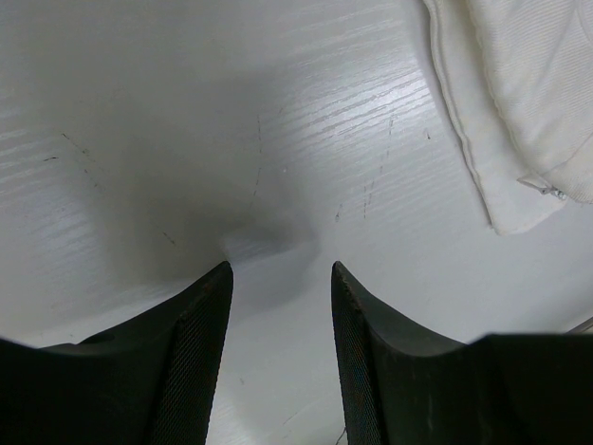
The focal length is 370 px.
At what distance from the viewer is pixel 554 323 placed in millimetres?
342

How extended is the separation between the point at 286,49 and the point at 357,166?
0.179ft

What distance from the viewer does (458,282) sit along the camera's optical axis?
0.755 ft

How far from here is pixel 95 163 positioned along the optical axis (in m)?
0.109

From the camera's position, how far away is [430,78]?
14.2 cm

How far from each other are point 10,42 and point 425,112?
0.134m

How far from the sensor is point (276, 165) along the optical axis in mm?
134

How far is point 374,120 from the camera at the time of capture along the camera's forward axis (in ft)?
0.463

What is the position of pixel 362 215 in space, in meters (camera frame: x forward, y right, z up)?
(0.166, 0.029, 0.003)

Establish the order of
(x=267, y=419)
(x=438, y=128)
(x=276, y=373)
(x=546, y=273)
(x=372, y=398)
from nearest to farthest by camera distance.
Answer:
(x=372, y=398)
(x=438, y=128)
(x=276, y=373)
(x=267, y=419)
(x=546, y=273)

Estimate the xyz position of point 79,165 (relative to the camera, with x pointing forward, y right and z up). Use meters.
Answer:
(0.107, -0.063, 0.017)

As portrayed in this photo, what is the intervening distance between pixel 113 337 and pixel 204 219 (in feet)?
0.209

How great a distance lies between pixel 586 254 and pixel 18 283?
1.174 ft

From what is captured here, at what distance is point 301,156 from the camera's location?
5.38 inches

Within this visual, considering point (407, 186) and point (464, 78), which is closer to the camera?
point (464, 78)

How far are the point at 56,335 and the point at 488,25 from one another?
183 mm

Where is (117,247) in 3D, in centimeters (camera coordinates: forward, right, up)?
(12.6, -6.1, -0.8)

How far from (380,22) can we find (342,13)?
0.015 metres

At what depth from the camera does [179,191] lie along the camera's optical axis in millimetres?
124

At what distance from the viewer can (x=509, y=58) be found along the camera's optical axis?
126 millimetres

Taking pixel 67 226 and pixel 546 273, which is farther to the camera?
pixel 546 273

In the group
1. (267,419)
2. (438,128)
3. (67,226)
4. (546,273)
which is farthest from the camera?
(546,273)

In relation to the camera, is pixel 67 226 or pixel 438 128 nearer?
pixel 67 226
